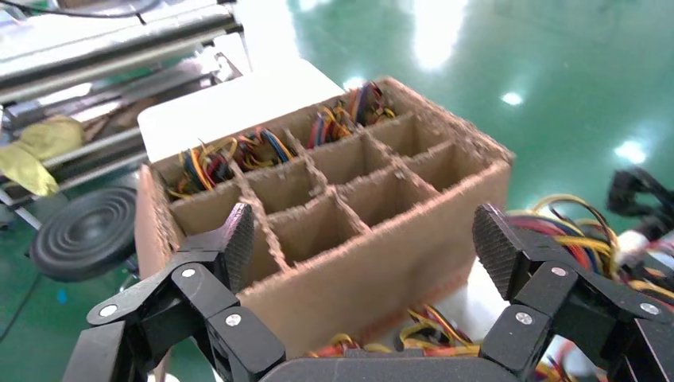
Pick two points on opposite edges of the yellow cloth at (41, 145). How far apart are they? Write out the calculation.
Real size ≈ 34.0 cm
Edge pixels: (20, 184), (57, 116)
Size in pixels = √((57 - 20)² + (184 - 116)²) = 77 px
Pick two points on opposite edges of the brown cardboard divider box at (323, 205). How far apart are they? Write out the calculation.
Real size ≈ 33.3 cm
Edge pixels: (290, 113), (372, 337)
Size in pixels = √((372 - 290)² + (337 - 113)²) = 239 px
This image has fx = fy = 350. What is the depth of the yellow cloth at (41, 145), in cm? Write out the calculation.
Depth = focal length · real size / size in pixels = 350 · 34.0 / 77 = 154.5 cm
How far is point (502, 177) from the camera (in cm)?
40.3
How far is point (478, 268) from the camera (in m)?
0.608
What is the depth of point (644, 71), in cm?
214.4
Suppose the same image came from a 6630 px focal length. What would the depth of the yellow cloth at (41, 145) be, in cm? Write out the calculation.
Depth = focal length · real size / size in pixels = 6630 · 34.0 / 77 = 2927.5 cm
